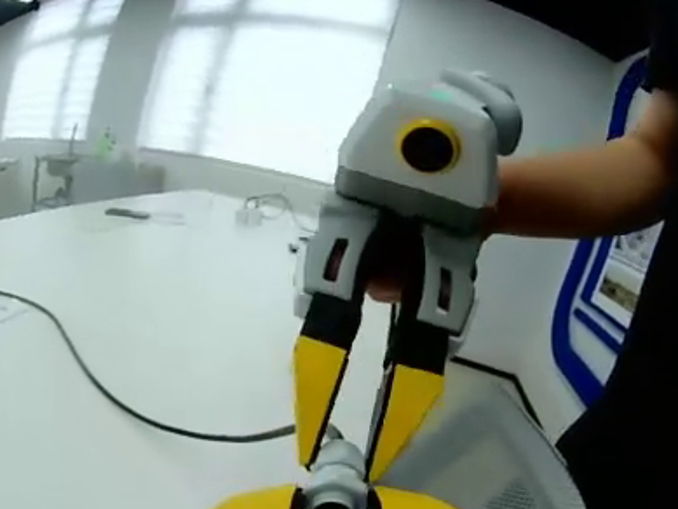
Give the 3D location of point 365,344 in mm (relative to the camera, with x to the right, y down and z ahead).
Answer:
(49, 167, 675)

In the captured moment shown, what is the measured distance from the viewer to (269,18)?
240.2 cm

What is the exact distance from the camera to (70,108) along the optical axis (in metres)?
2.825

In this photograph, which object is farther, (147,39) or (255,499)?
(147,39)

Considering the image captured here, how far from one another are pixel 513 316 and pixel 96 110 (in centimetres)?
397.3

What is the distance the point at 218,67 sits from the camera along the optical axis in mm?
2536

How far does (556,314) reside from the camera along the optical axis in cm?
205.0

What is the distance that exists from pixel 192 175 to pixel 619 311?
9.755 ft

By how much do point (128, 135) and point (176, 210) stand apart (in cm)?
198.1

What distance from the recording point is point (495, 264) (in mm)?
2340

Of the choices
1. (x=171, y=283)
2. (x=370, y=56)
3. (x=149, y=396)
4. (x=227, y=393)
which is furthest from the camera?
(x=370, y=56)

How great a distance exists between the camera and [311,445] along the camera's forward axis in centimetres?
12.7

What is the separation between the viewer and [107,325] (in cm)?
48.6

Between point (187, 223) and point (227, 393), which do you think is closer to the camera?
point (227, 393)

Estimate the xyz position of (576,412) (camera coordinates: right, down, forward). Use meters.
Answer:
(1.315, 0.795, 1.576)

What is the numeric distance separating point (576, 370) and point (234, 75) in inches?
119.70

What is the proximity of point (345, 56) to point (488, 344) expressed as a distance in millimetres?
2289

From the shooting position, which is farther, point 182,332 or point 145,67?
point 145,67

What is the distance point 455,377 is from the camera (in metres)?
2.327

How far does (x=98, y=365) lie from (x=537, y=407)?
240.6 cm

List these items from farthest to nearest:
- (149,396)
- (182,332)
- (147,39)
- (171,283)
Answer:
(147,39) → (171,283) → (182,332) → (149,396)

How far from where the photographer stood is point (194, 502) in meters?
0.251

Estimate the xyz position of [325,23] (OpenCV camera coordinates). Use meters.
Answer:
(-0.092, -1.728, 2.343)
